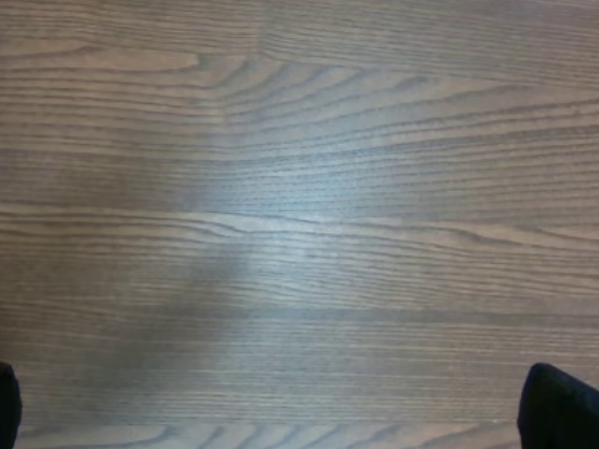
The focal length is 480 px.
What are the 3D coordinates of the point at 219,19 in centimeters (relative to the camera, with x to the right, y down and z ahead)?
(-6.2, -15.9, 36.4)

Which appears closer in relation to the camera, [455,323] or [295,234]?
[295,234]

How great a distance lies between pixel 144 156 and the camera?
1.149 ft

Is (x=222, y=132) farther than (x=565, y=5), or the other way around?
(x=565, y=5)

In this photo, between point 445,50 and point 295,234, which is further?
point 445,50

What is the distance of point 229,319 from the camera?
0.361 metres

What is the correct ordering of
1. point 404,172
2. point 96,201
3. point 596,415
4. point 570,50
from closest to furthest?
point 596,415
point 96,201
point 404,172
point 570,50

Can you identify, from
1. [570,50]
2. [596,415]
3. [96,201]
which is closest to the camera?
[596,415]

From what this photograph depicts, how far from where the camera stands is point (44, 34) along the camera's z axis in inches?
13.27

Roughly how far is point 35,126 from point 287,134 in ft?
0.615

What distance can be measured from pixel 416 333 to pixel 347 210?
0.373 feet

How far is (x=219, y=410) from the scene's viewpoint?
0.358 m

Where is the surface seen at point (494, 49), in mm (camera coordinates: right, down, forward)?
(162, -147, 411)

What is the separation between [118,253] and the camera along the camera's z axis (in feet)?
1.131

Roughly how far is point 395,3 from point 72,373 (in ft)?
1.257

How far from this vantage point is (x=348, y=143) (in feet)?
1.256

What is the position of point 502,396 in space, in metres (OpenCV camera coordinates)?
(0.166, 0.142, 0.405)

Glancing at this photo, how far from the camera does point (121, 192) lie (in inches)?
13.62

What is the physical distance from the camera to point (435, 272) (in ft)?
1.296

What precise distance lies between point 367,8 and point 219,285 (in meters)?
0.252

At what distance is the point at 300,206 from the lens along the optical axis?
1.226ft

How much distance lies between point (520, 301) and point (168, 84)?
0.334m

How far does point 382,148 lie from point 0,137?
29.0 centimetres
